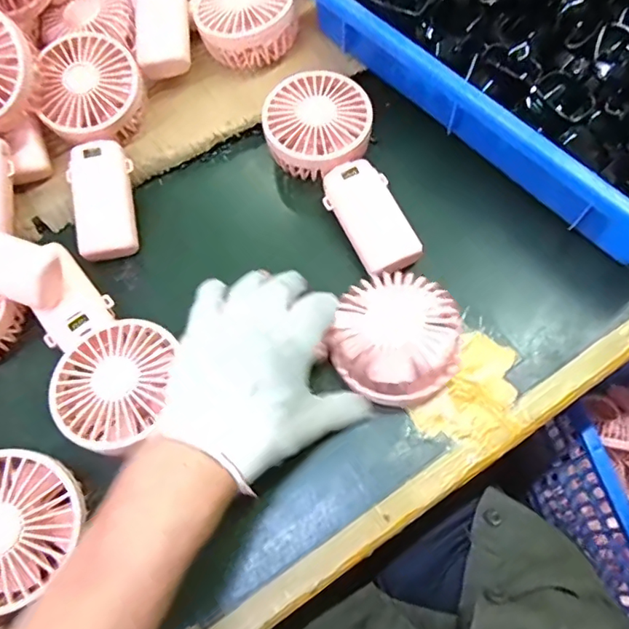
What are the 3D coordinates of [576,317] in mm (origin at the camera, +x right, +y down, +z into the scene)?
(191, 2, 378)

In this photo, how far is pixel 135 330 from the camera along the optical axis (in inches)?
13.98

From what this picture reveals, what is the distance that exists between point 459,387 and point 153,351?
210 mm

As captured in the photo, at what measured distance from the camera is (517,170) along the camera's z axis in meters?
0.402

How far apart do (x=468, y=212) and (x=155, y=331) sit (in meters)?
0.258

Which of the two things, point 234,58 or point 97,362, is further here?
point 234,58

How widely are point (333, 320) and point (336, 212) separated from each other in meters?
0.105

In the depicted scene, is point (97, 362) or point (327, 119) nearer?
point (97, 362)

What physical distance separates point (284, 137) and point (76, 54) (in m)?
0.185

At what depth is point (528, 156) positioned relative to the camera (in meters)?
0.370

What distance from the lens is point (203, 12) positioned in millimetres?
450

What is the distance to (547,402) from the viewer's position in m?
0.354

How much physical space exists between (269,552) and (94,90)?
37.2 centimetres

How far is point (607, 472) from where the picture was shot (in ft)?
2.126

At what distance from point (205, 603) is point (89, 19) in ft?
1.545

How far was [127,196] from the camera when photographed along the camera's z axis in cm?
41.4

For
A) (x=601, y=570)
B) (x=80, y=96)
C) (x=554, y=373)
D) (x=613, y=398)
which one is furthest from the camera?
(x=613, y=398)

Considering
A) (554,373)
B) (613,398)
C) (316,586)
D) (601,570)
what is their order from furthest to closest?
(613,398) → (601,570) → (554,373) → (316,586)

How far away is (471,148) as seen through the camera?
17.03 inches

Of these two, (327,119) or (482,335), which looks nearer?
(482,335)

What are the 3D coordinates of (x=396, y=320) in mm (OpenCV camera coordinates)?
(53, 4, 337)

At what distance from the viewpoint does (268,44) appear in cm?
44.4

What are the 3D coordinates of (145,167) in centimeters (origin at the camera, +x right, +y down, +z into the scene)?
(-14.5, -12.6, 44.7)
